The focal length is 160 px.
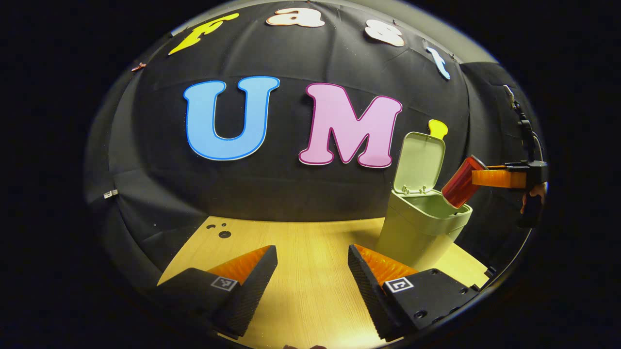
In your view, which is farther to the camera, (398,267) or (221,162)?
(221,162)

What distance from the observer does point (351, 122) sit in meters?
0.462

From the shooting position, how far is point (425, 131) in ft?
1.633

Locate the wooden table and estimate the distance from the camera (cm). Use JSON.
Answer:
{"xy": [310, 286], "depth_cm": 33.6}

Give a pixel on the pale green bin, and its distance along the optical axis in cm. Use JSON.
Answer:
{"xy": [422, 232], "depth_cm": 24.5}

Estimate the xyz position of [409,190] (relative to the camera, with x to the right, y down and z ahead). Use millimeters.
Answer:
(293, 38, 398)

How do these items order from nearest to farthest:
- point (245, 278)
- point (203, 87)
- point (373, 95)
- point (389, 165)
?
point (245, 278) < point (203, 87) < point (373, 95) < point (389, 165)

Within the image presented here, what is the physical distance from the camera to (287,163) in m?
0.493

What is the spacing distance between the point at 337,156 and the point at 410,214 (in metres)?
0.311

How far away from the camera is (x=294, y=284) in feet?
1.115

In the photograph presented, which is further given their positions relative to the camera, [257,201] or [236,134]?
[257,201]

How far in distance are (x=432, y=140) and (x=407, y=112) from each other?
0.203 meters

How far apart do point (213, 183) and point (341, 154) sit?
0.474 metres

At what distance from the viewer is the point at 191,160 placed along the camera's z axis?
42.3 centimetres

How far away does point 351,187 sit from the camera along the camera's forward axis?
1.871 ft

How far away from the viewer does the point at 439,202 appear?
36.8 cm

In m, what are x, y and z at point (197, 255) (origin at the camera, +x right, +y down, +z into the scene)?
(-0.397, 0.304, 0.368)

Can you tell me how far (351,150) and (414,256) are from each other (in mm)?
412

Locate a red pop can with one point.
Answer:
[461,184]

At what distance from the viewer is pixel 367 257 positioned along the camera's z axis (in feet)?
0.367
